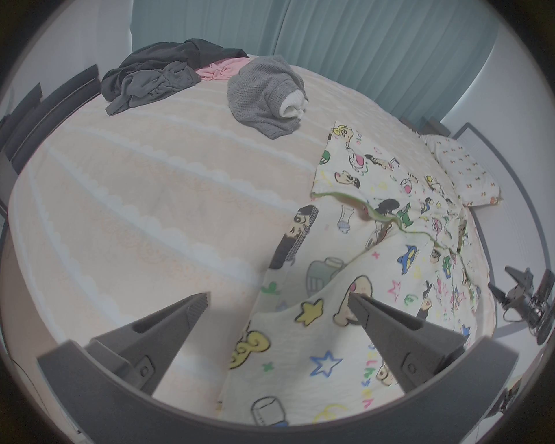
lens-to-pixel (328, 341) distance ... 90 millimetres.
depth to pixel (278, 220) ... 142 millimetres.
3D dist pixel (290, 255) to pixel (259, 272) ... 29 millimetres.
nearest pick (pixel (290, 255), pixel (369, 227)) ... Pixel (290, 255).
